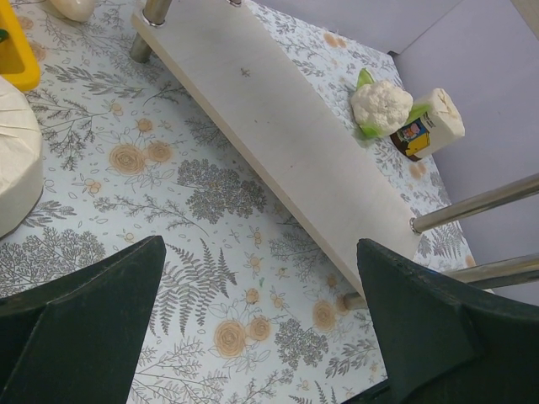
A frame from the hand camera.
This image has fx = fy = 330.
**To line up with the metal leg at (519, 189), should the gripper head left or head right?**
right

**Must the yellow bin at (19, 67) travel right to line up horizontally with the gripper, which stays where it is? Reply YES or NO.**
YES.

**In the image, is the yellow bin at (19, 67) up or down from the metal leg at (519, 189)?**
up

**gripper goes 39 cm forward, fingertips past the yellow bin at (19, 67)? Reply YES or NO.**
YES.

